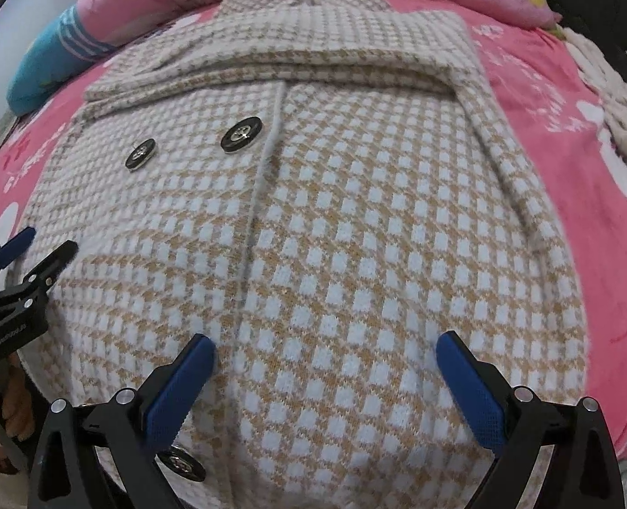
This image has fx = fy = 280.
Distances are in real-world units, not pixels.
A straight line from the spot at x=174, y=171 to the spot at x=355, y=215 would be 4 inches long.
The camera is separated from the spot at x=355, y=215 by 5 inches.
The spot at x=117, y=193 and the spot at x=254, y=284 differ in depth, and the closer of them is the spot at x=254, y=284.
Measured from the camera, the farther of the spot at x=265, y=286 and the spot at x=174, y=171 is the spot at x=174, y=171.
distance from the spot at x=265, y=286 to the spot at x=377, y=241 is roughly 2 inches
As the crow flies, the spot at x=340, y=493 to the spot at x=117, y=193 is 8 inches.
The camera sees the spot at x=340, y=493 at a depth of 3 inches.
In camera coordinates, the spot at x=377, y=241 has a depth of 5 inches.
